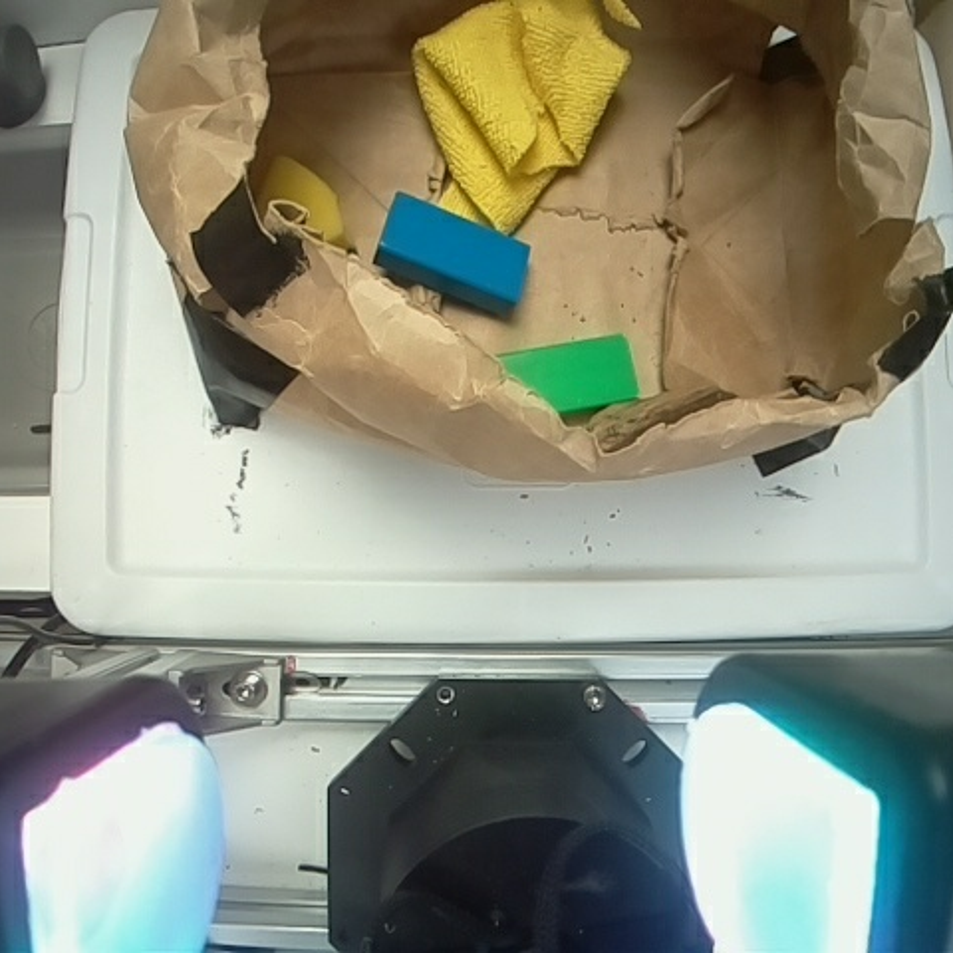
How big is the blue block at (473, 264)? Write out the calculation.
Real span ≈ 6.1 cm
Endpoints: (384, 228), (524, 285)
Span in the image = √((524 - 384)² + (285 - 228)²) = 151 px
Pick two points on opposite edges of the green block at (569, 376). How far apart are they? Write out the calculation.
Real span ≈ 2.9 cm
Endpoints: (564, 343), (575, 412)
Span in the image = √((575 - 564)² + (412 - 343)²) = 70 px
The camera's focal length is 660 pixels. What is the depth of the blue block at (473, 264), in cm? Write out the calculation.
Depth = focal length × real span / span in the image = 660 × 6.1 / 151 = 26.7 cm
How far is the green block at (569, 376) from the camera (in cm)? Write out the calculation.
Depth = focal length × real span / span in the image = 660 × 2.9 / 70 = 27.3 cm
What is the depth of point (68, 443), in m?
0.281
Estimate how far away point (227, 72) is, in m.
0.186
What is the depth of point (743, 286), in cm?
28.0
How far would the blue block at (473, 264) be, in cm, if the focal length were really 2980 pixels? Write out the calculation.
Depth = focal length × real span / span in the image = 2980 × 6.1 / 151 = 120.4 cm
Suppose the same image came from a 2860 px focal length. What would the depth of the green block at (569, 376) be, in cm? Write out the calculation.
Depth = focal length × real span / span in the image = 2860 × 2.9 / 70 = 118.5 cm
